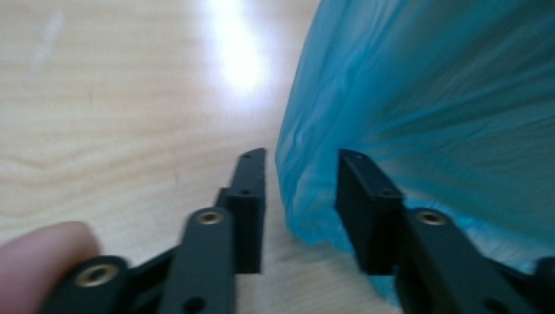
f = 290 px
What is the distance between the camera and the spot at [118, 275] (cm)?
5.6 centimeters
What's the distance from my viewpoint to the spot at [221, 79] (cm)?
19.3 centimeters
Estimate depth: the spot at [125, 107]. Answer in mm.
163 millimeters
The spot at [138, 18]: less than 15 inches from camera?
Yes
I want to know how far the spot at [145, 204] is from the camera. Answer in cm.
12.8 centimeters
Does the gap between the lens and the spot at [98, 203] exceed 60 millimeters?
Yes
